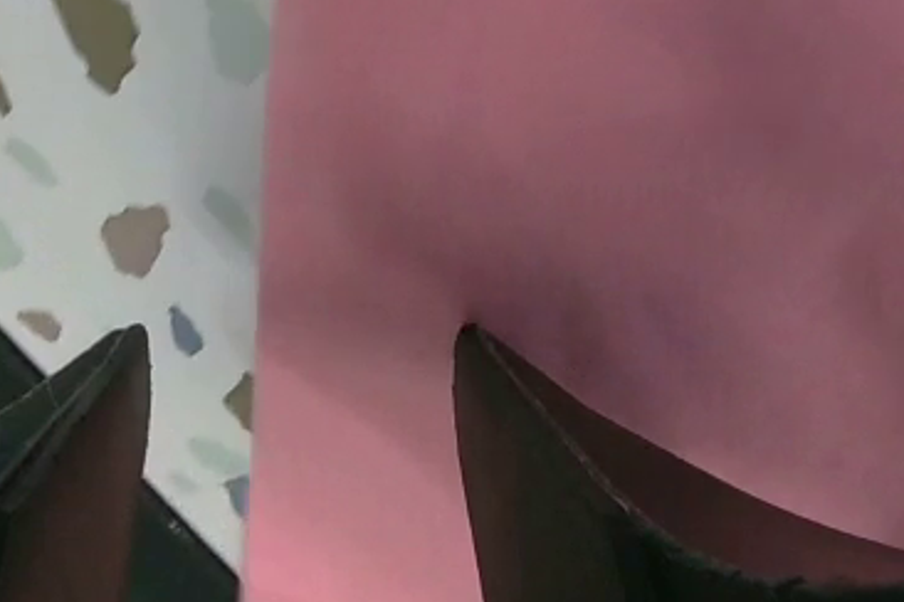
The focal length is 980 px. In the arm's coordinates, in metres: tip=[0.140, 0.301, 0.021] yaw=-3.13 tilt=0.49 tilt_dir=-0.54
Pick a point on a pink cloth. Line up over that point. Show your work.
Pink cloth: pixel (675, 53)
Going straight down, the gripper lands at: (337, 288)
Gap right in the image ≈ 0.044 m
Gap up in the image ≈ 0.051 m
Image right, in the arm's axes = (cos(yaw), sin(yaw)) = (cos(-3.13), sin(-3.13)) = (-1.000, -0.012)
Image up, in the arm's axes = (-sin(yaw), cos(yaw)) = (0.012, -1.000)
Move = gap right × image right + gap up × image up = 0.044 × (-1.000, -0.012) + 0.051 × (0.012, -1.000) = (-0.043, -0.052) m
New position = tip + move = (0.140, 0.301) + (-0.043, -0.052) = (0.097, 0.249) m
Distance to move = √((-0.043)² + (-0.052)²) = 0.067 m
Already lined up (within 0.02 m)? 0.067 ≥ 0.02, so no
